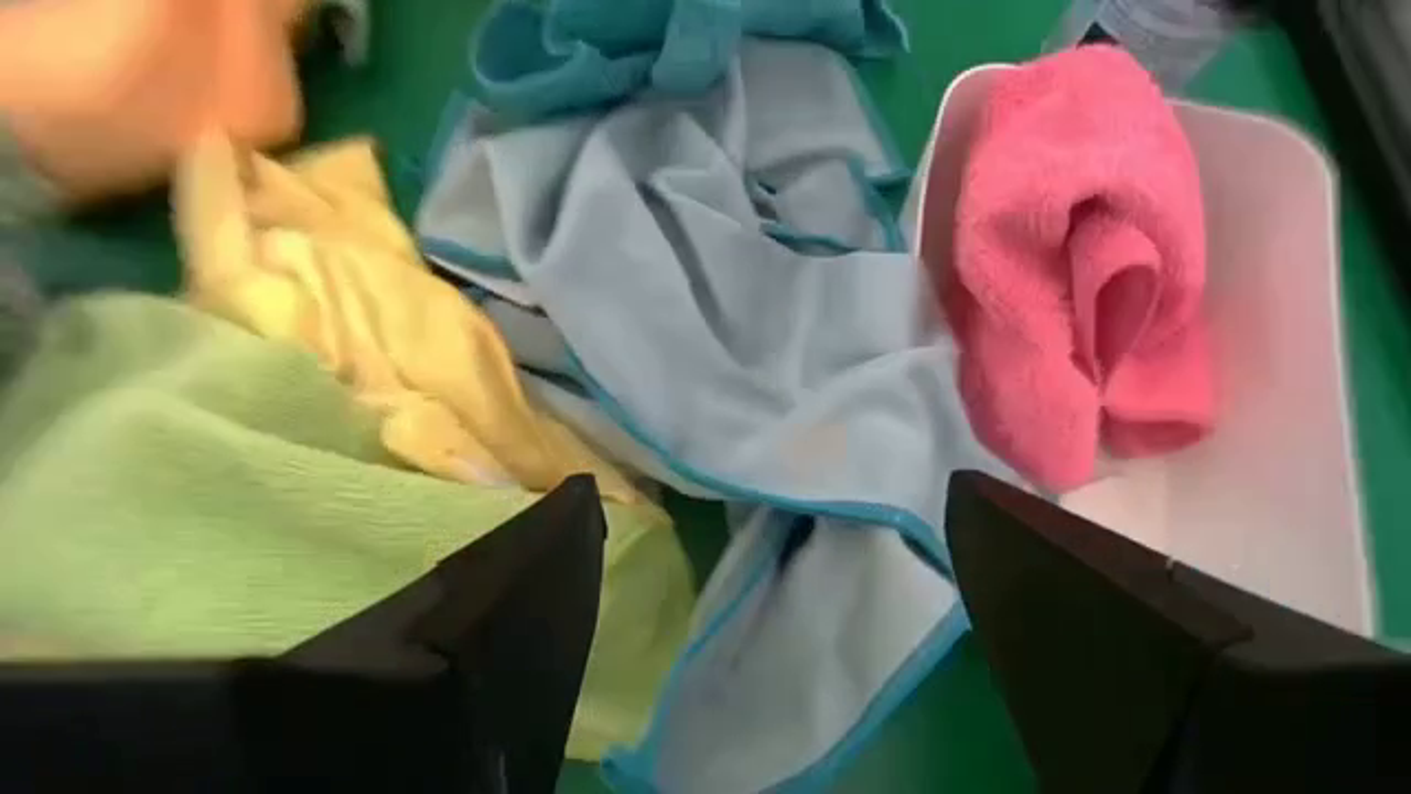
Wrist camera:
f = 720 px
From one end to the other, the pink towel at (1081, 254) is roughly fifteen centimetres.
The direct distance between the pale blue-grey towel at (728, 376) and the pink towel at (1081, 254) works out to thirteen centimetres.
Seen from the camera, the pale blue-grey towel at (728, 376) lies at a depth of twenty-seven centimetres.
